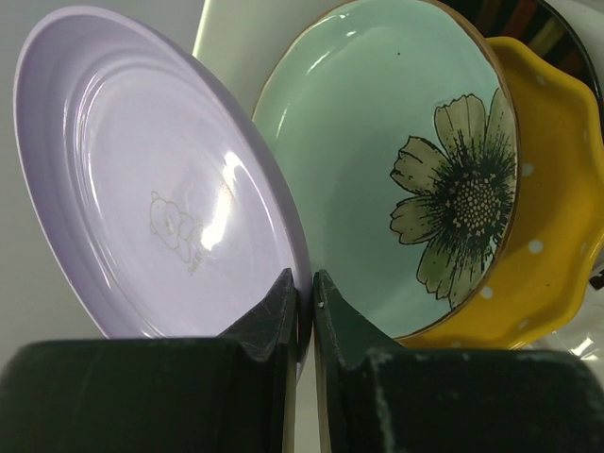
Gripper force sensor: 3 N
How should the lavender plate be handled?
Hold it firmly by the rim and set it down gently so it doesn't slip or knock against the other dishes.
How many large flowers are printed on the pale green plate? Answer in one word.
One
How much farther off is the point at (x=20, y=167) than the point at (x=233, y=257)? Answer in inches. Tell me briefly.
Looks like 6.4 inches.
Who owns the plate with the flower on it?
I can't tell who owns it from a photo.
Next: the yellow plate at (x=552, y=237) or the point at (x=240, y=181), which is closer to the camera? Tell me briefly.
That would be the point at (x=240, y=181).
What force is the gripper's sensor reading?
The gripper's force sensor reads 3 N.
